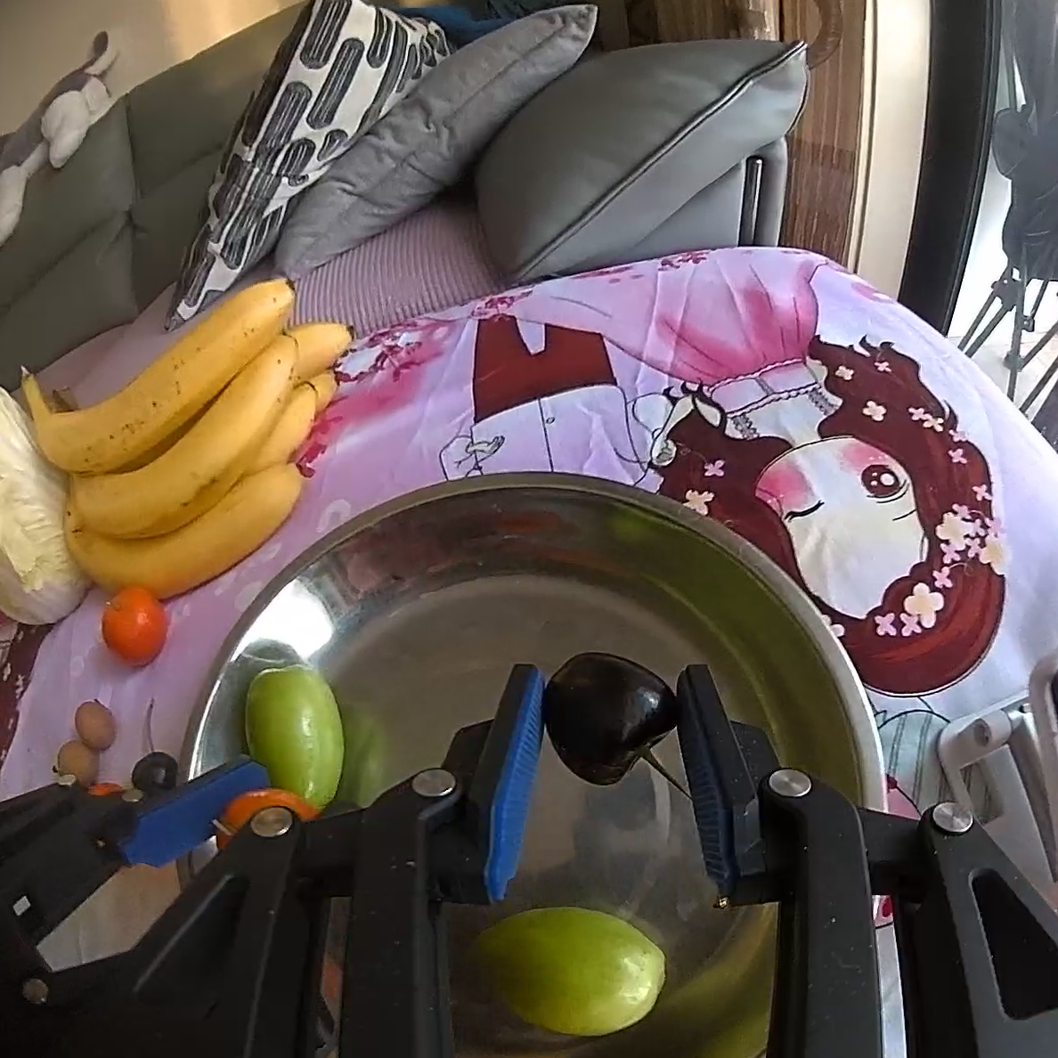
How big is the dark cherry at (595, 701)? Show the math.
Actual size ≈ 2.7 cm
Edges: (562, 665), (644, 754)
Apparent size = sqrt((644 - 562)^2 + (754 - 665)^2) = 121 px
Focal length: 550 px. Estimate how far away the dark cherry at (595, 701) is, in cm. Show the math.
Depth = focal length * actual size / apparent size = 550 * 2.7 / 121 = 12.3 cm
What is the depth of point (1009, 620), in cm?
17.6
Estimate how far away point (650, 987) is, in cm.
10.3
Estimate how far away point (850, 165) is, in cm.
44.8
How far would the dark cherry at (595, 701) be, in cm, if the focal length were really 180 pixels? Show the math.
Depth = focal length * actual size / apparent size = 180 * 2.7 / 121 = 4.0 cm
